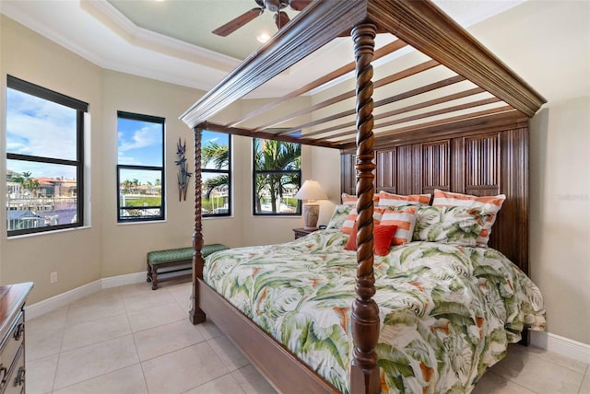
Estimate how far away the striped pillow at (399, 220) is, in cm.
235.4
